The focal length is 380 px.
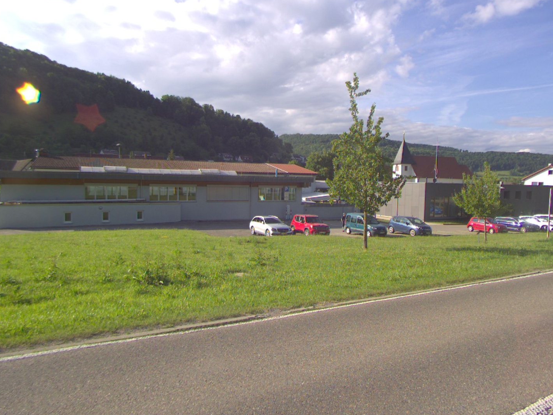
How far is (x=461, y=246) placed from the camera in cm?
1601

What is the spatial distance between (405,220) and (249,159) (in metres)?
41.0

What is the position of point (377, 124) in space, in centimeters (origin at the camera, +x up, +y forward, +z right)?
(342, 1668, 433)

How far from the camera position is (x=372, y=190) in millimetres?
16954

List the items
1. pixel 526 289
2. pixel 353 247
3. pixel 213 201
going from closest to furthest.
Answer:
pixel 526 289, pixel 353 247, pixel 213 201

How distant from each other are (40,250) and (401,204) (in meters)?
48.5

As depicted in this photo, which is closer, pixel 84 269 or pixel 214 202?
pixel 84 269

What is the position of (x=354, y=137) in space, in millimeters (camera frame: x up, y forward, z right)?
(2749, 15753, 3182)

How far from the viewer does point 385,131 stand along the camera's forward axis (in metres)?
16.5

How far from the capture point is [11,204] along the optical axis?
30.9m

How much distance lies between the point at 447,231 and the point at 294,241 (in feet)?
67.1

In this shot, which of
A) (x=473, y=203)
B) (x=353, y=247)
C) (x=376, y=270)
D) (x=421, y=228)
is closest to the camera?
(x=376, y=270)

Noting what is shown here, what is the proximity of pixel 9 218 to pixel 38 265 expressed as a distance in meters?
26.6

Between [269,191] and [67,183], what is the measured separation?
84.7 ft

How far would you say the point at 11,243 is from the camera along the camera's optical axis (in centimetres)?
1619

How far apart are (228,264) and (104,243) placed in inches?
396

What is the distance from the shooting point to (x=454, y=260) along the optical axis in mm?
11756

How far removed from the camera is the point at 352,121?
16489 millimetres

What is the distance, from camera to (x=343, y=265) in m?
10.5

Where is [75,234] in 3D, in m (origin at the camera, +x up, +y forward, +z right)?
(-1.53, 22.51, -12.10)

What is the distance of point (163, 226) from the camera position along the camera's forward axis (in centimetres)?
2988

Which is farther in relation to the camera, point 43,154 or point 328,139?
point 43,154

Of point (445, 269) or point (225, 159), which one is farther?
point (225, 159)
